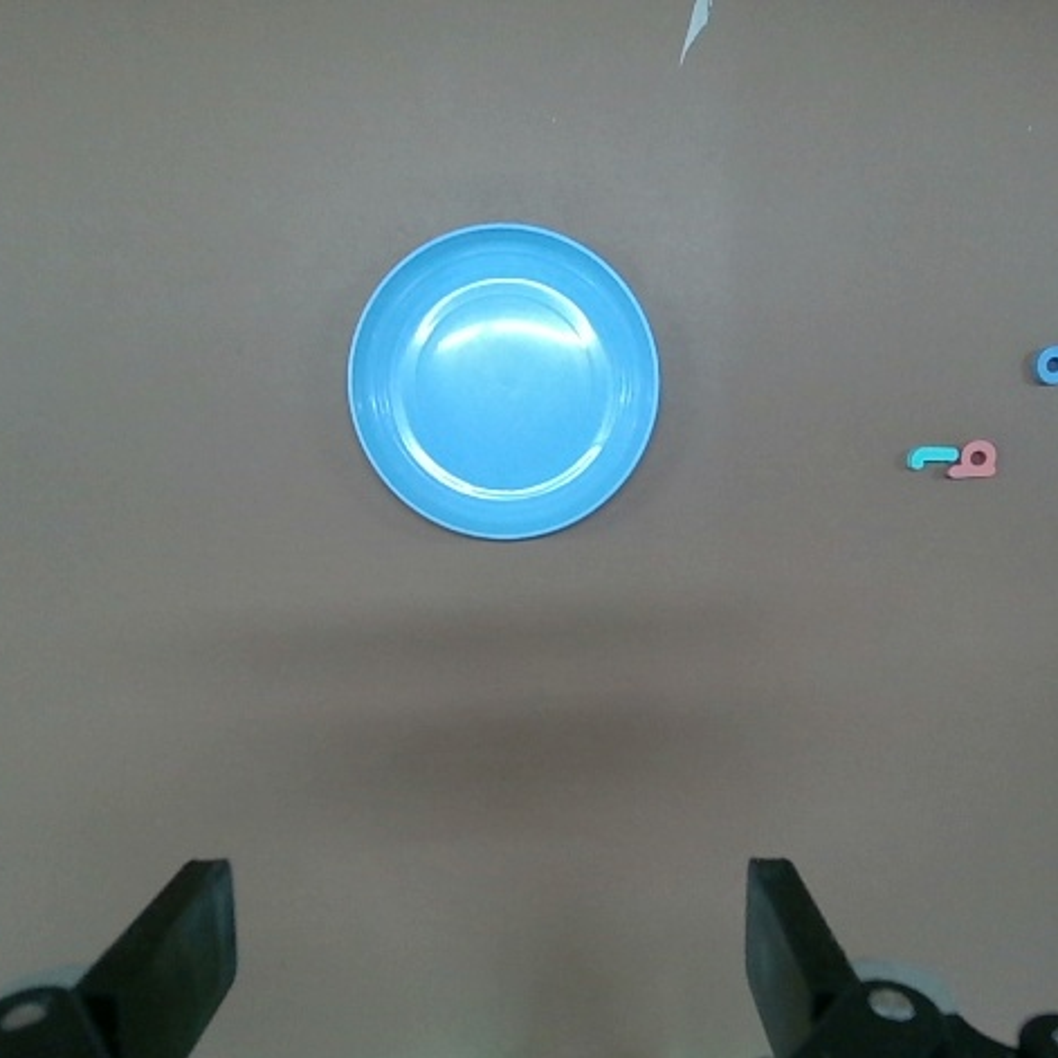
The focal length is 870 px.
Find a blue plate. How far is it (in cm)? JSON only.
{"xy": [504, 387], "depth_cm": 57.3}
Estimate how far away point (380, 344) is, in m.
0.555
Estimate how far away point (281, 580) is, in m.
0.591
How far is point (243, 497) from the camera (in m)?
0.581
